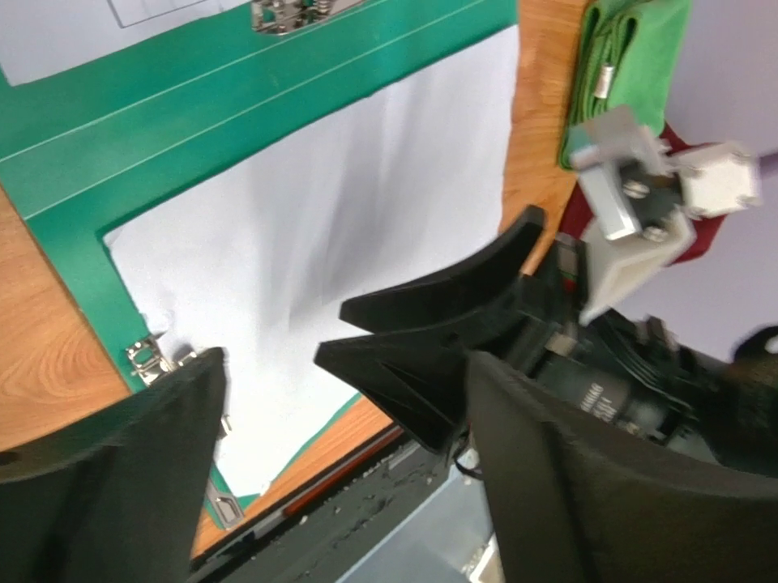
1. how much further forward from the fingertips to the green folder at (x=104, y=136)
0.083 meters
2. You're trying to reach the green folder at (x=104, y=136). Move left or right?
Left
